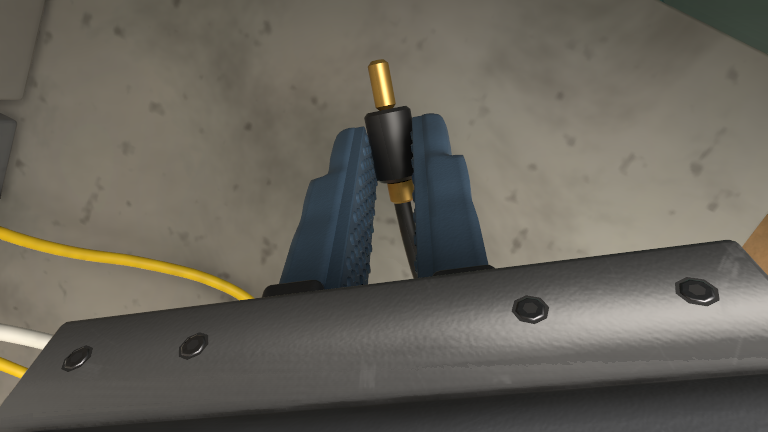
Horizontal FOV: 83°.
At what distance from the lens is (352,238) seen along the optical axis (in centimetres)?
10.3

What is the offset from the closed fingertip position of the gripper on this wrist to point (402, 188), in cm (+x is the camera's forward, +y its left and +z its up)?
(-0.3, -0.3, -1.5)

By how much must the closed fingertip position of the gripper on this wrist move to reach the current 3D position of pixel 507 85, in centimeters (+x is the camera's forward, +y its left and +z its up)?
(7.4, -6.1, 4.4)

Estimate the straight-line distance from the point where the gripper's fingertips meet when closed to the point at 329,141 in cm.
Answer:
9.9

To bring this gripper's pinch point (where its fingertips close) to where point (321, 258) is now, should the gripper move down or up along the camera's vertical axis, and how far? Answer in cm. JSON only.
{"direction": "down", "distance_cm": 3.4}

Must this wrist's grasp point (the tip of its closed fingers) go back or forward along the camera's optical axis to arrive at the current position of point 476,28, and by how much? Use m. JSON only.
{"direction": "forward", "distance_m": 0.069}

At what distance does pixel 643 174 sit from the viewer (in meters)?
0.227

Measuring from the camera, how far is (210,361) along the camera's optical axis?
64mm

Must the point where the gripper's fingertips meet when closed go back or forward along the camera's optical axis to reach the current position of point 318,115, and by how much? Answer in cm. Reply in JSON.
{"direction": "forward", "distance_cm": 8.9}

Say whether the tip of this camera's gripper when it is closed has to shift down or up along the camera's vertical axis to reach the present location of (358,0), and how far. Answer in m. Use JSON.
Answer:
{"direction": "up", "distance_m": 0.087}

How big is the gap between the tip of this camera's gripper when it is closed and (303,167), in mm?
108

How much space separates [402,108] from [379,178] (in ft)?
0.080

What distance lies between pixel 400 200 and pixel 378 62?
46mm

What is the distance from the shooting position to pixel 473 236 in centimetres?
9.1

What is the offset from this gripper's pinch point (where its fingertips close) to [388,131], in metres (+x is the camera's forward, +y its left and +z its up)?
(-0.010, 0.002, 0.003)

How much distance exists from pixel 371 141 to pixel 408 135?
0.013 meters

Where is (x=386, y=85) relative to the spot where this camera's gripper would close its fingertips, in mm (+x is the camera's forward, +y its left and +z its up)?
(-9, 3, 19)

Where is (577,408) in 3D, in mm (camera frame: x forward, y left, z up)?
(47, -21, -21)

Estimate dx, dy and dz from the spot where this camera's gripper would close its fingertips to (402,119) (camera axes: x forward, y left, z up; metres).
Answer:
(-0.010, -0.003, 0.007)

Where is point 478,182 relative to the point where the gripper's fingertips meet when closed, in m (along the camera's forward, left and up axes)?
(0.087, -0.049, -0.006)
